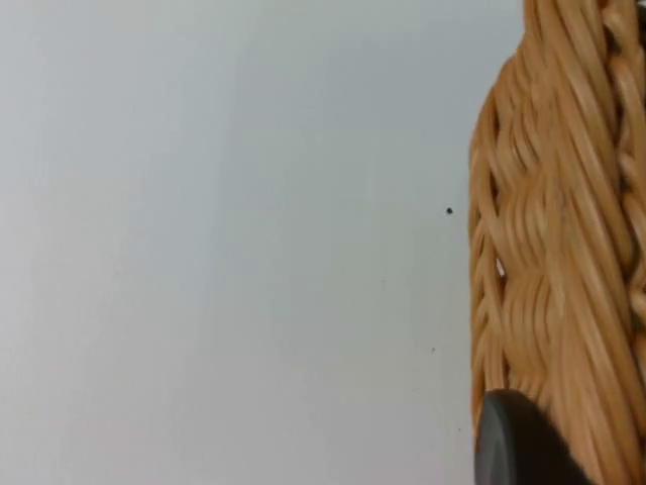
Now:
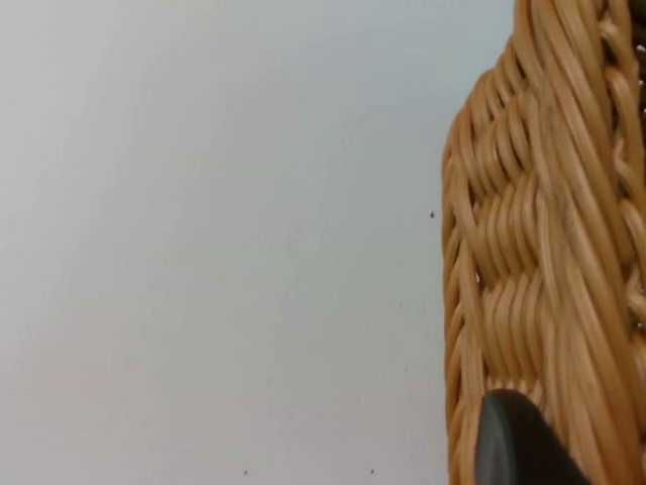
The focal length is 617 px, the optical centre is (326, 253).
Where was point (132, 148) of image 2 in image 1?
[51, 249]
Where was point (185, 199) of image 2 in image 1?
[134, 291]
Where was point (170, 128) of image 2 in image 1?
[91, 205]
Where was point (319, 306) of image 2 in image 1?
[337, 367]
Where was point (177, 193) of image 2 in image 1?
[122, 287]
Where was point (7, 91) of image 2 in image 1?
out of view
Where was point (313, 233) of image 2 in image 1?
[307, 273]
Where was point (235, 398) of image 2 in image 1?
out of view
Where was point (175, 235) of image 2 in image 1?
[133, 343]
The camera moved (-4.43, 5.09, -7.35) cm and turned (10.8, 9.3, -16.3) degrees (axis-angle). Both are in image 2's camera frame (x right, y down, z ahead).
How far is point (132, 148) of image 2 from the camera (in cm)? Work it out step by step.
In image 1: (51, 249)
Lens distortion: small
Corrected for the turn = (51, 249) rotated by (-10.8, -9.3, 16.3) degrees = (-84, 270)
Disparity in x = -84 − 132 = -216 px
Pixels from centre = -84 − 326 = -410 px
Depth = (focal length × move right − pixels from centre × move ahead) / disparity = (617 × (-4.43) − (-410) × (-7.35)) / (-216) = (-2733.31 − 3013.5) / (-216) = -5746.81 / (-216) = 26.6 cm
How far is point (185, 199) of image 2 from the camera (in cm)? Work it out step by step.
In image 1: (134, 291)
Lens distortion: small
Corrected for the turn = (134, 291) rotated by (-10.8, -9.3, 16.3) degrees = (-8, 339)
Disparity in x = -8 − 185 = -193 px
Pixels from centre = -8 − 326 = -334 px
Depth = (focal length × move right − pixels from centre × move ahead) / disparity = (617 × (-4.43) − (-334) × (-7.35)) / (-193) = (-2733.31 − 2454.9) / (-193) = -5188.21 / (-193) = 26.9 cm
